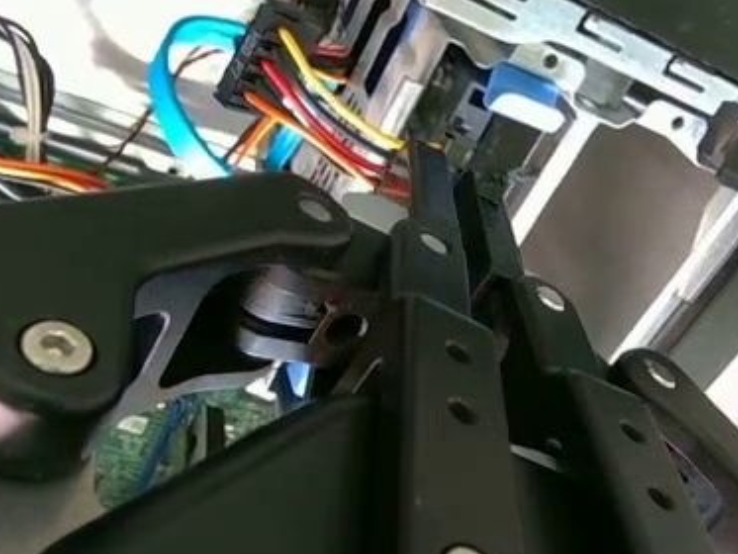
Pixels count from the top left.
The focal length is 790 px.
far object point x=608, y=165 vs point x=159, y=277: Point x=608, y=165.
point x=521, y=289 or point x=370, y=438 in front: Point x=370, y=438.
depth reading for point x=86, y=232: 3.4 inches.
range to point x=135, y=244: 3.5 inches.
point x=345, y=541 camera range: 2.8 inches.
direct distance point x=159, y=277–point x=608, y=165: 8.3 inches.
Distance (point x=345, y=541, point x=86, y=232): 1.7 inches.
